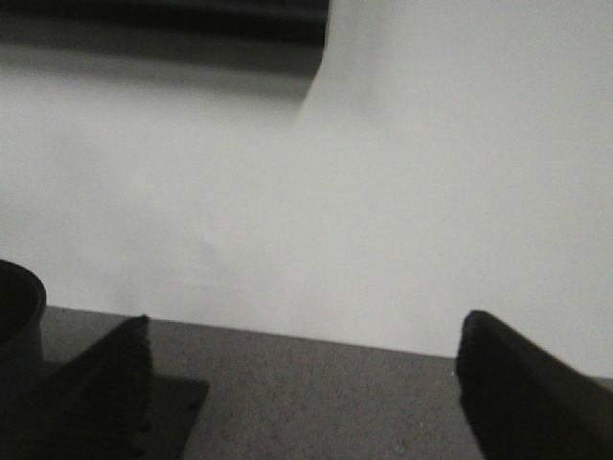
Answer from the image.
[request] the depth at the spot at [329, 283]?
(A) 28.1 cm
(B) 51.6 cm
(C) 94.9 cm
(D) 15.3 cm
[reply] (B) 51.6 cm
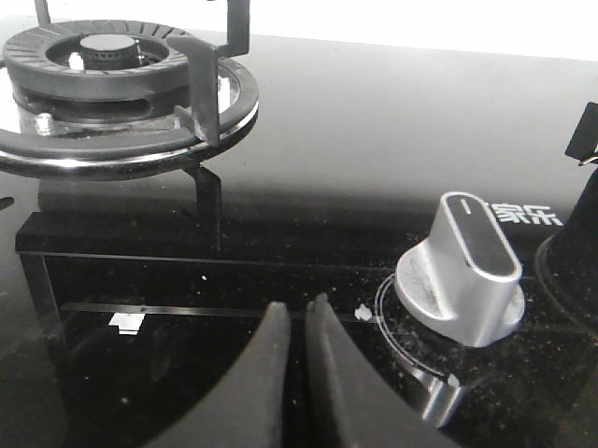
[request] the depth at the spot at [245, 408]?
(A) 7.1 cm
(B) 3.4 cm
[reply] (A) 7.1 cm
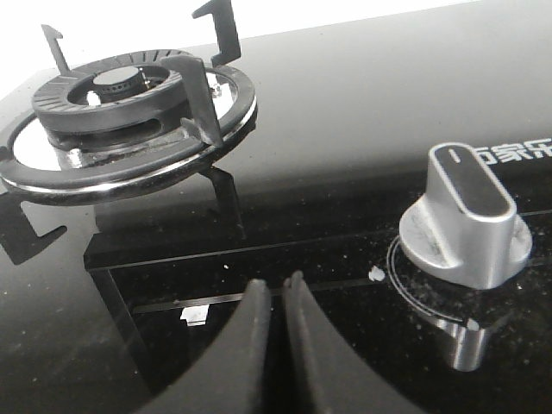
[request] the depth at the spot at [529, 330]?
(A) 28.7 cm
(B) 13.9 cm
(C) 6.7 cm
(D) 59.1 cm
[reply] (B) 13.9 cm
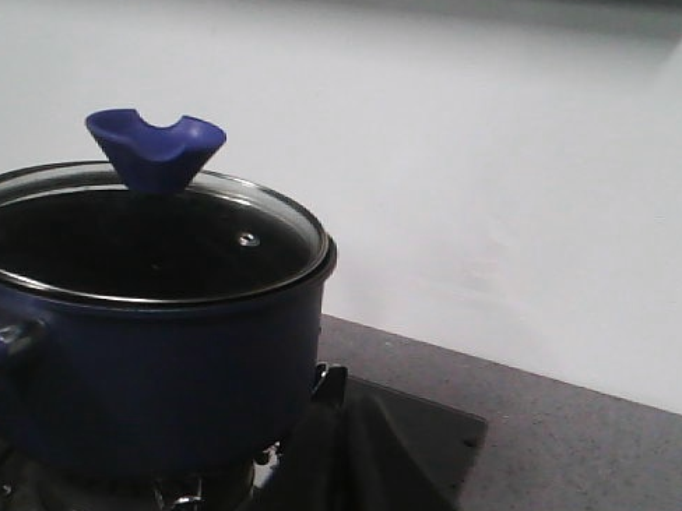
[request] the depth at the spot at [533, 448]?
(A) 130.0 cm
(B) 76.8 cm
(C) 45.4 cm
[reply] (C) 45.4 cm
